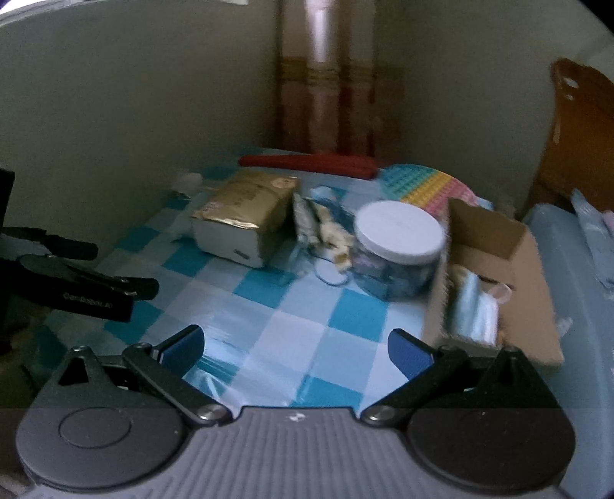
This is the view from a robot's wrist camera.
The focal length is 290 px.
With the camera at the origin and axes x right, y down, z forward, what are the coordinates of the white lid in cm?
(9.9, -3.3, 27.5)
